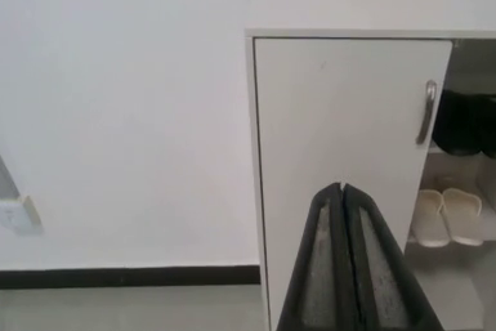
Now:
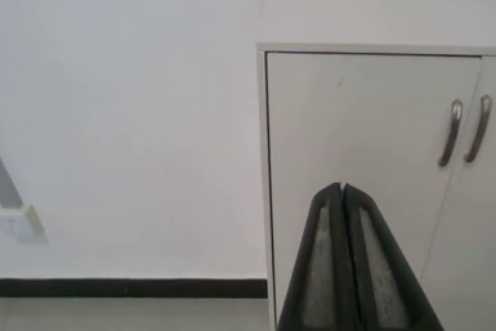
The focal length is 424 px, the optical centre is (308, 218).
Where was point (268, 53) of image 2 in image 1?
[256, 39]
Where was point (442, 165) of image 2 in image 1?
[419, 143]
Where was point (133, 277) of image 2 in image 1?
[129, 266]
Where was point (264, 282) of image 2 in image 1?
[257, 268]
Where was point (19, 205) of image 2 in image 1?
[17, 196]
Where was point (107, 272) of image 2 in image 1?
[103, 262]
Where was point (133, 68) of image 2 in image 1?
[126, 60]
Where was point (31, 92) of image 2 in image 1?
[28, 85]
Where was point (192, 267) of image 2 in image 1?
[187, 255]
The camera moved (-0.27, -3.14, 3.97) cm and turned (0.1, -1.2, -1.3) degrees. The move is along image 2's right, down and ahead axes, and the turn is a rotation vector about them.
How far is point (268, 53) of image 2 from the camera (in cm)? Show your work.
In image 1: (256, 39)
Lens distortion: small
Corrected for the turn = (256, 39) rotated by (-0.1, 1.2, 1.3) degrees = (269, 39)
Parallax in y = 39 − 53 = -14 px
Pixels from centre = 39 − 218 = -179 px
Depth = (focal length × move down − pixels from centre × move ahead) ÷ parallax = (424 × (-3.14) − (-179) × 3.97) ÷ (-14) = (-1331.36 − (-710.63)) ÷ (-14) = -620.73 ÷ (-14) = 44.3 cm
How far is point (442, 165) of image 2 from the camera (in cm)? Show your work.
In image 1: (419, 143)
Lens distortion: small
Corrected for the turn = (419, 143) rotated by (-0.1, 1.2, 1.3) degrees = (430, 146)
Parallax in y = 146 − 165 = -19 px
Pixels from centre = 146 − 218 = -72 px
Depth = (focal length × move down − pixels from centre × move ahead) ÷ parallax = (424 × (-3.14) − (-72) × 3.97) ÷ (-19) = (-1331.36 − (-285.84)) ÷ (-19) = -1045.52 ÷ (-19) = 55.0 cm
